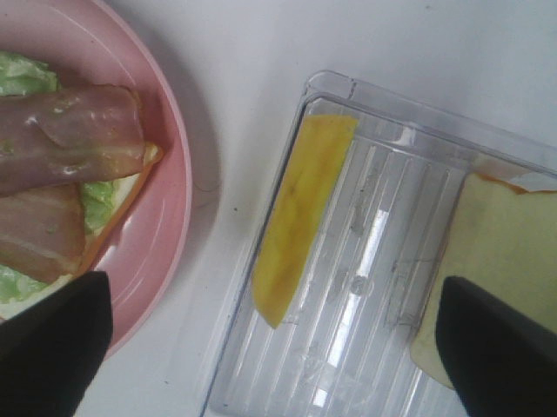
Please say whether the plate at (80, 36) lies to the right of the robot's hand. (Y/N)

N

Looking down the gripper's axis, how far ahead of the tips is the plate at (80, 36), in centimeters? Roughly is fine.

I'd say 13cm.

